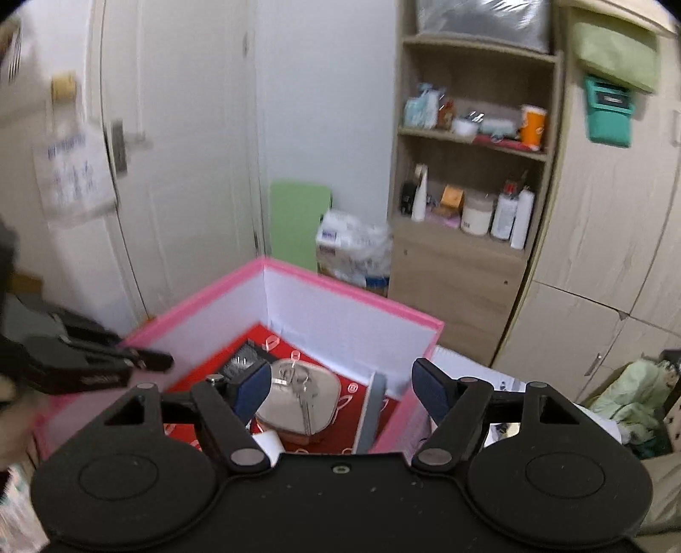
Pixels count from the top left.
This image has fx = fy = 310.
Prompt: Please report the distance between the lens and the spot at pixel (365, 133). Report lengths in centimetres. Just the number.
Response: 123

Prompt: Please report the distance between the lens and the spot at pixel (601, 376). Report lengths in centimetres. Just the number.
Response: 80

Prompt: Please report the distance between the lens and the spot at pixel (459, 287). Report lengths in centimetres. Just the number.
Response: 99

